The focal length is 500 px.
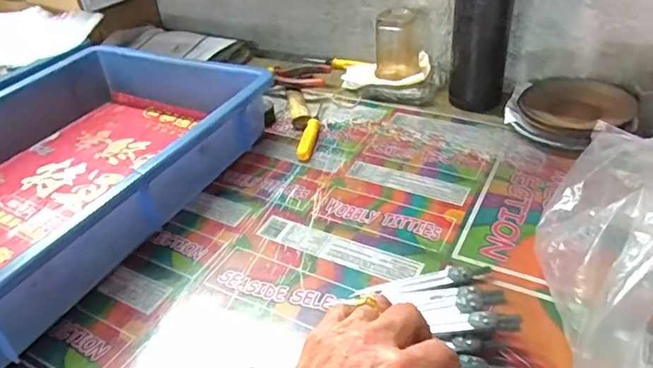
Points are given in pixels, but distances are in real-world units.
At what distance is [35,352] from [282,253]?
0.666 ft

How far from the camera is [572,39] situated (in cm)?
58.9

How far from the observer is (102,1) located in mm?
741

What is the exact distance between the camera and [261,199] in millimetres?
509

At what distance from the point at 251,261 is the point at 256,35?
47.7 cm

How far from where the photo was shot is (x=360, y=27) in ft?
2.31

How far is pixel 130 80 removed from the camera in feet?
2.28

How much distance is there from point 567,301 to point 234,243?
277 mm

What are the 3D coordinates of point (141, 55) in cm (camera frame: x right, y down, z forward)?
(-25.0, -17.4, 67.6)

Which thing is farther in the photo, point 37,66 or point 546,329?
point 37,66

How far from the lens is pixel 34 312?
1.196 feet

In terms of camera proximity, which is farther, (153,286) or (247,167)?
(247,167)

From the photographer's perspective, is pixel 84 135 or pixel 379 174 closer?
pixel 379 174

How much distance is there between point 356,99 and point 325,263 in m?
0.29

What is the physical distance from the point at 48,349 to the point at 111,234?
9.5 cm

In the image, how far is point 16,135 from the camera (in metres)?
0.59

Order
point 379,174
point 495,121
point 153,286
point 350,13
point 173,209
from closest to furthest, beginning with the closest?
point 153,286 → point 173,209 → point 379,174 → point 495,121 → point 350,13

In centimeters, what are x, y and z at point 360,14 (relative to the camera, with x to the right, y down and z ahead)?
(4.7, -23.4, 69.2)

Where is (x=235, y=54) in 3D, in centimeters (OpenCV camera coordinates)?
(-14.1, -20.2, 77.7)

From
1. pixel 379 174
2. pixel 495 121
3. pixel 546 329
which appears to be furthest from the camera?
pixel 495 121

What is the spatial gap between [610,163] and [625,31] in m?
0.23

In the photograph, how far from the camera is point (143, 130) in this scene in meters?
0.63

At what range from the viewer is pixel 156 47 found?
763 millimetres
